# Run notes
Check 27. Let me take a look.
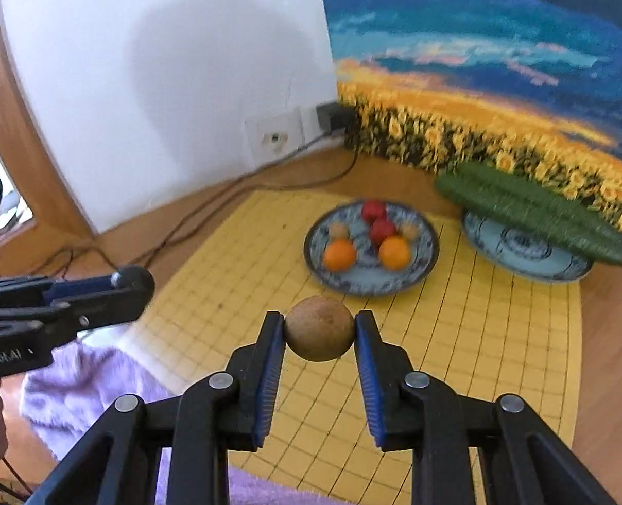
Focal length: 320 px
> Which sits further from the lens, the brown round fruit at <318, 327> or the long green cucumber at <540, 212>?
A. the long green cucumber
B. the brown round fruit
A
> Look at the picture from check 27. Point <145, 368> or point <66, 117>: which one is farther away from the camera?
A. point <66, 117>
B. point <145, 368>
A
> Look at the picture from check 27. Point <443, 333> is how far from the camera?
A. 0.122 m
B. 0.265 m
B
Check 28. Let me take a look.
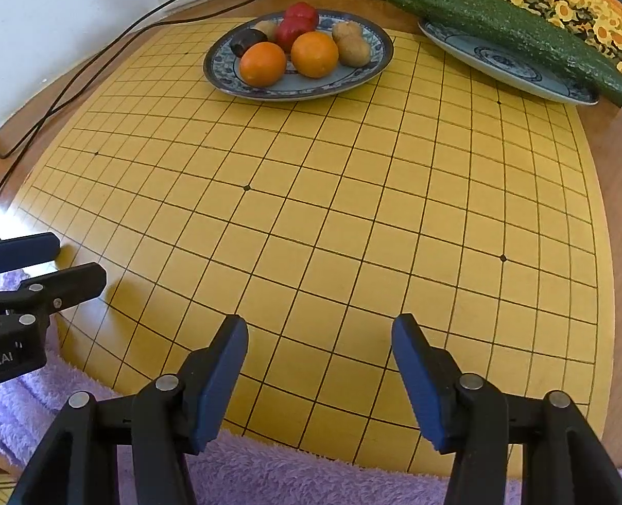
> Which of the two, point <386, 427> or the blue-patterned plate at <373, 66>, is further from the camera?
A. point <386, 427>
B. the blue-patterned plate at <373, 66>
B
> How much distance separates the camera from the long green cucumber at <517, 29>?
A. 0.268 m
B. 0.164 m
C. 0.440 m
B
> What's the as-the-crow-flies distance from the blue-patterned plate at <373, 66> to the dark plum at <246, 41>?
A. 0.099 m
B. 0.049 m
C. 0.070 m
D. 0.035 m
A
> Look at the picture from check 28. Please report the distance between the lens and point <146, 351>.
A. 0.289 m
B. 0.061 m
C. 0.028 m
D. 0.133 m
D
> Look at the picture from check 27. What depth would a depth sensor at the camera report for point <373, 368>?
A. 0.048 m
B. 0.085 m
B
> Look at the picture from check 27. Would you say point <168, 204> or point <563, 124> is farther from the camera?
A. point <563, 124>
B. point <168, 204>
B
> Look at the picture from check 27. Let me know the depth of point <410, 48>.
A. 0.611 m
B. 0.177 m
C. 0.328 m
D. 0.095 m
C
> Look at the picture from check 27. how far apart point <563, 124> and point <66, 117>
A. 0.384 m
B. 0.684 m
B
